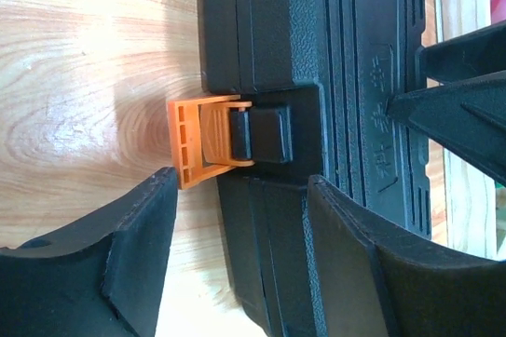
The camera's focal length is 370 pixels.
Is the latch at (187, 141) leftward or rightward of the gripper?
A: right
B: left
B
